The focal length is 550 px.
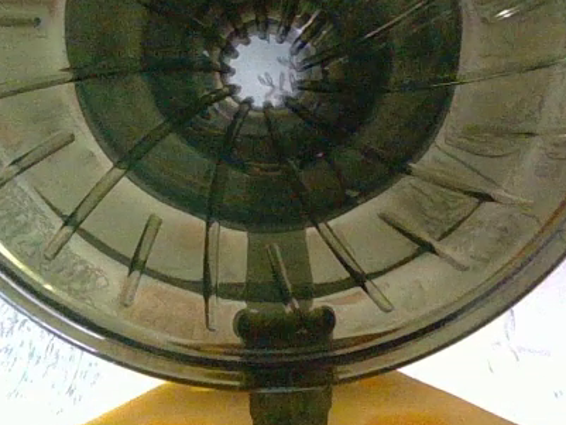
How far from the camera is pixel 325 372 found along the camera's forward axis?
3.00 inches

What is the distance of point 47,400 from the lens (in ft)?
0.568

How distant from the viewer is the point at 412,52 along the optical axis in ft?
0.417

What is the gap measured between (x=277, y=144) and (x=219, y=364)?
0.260 ft

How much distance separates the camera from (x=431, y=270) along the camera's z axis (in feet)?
0.287

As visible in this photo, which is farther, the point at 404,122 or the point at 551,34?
the point at 404,122

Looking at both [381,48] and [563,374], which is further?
[563,374]

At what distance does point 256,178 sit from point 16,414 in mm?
110

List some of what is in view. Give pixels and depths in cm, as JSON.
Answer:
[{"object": "smoky dripper", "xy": [263, 89], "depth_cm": 14.8}]

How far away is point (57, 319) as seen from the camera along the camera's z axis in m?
0.075

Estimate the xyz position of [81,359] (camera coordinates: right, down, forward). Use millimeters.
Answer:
(-62, 45, 172)

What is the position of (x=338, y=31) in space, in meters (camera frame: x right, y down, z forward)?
(0.014, -0.046, 0.139)

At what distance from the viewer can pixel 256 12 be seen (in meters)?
0.139

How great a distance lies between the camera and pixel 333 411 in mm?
73

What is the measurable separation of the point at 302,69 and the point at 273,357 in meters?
0.090

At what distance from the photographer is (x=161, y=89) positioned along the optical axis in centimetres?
13.6

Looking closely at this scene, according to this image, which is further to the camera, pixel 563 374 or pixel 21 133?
pixel 563 374

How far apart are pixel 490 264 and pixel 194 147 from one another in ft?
0.265
